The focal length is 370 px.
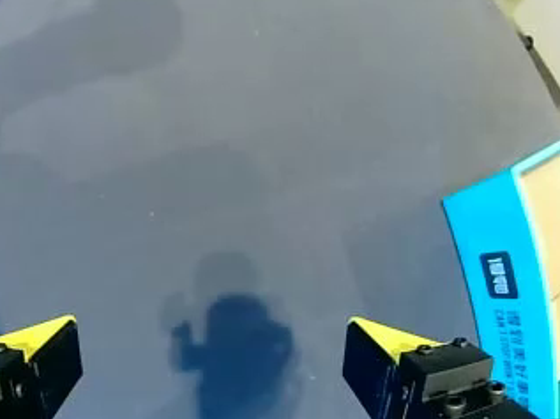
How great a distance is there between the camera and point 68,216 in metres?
0.382

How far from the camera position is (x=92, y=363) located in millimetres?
359

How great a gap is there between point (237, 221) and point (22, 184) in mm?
274

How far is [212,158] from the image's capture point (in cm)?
41.7

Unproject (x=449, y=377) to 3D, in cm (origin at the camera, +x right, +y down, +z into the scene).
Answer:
(4.1, 3.9, 7.4)

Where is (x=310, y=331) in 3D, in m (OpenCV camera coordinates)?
(0.037, 0.135, 0.400)

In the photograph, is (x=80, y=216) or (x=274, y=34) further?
(x=274, y=34)

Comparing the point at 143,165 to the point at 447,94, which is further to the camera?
the point at 447,94

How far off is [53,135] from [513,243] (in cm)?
54.4

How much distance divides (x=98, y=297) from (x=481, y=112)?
1.868 ft

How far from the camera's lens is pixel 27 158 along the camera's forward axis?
15.15 inches

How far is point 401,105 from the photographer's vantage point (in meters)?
0.463

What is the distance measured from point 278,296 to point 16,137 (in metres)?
0.385

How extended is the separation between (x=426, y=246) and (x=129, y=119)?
1.293 feet

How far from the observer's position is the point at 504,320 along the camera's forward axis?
0.369 meters

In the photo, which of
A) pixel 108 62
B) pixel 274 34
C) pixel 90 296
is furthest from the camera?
pixel 274 34

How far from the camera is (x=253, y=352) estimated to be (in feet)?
1.273

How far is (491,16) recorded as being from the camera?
1.735 ft

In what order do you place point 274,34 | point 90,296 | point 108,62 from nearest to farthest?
point 90,296 < point 108,62 < point 274,34

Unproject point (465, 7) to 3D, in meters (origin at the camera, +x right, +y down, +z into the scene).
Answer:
(0.339, -0.335, 0.521)

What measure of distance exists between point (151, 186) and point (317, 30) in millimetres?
302

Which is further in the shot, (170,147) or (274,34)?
(274,34)

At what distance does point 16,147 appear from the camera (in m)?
0.385
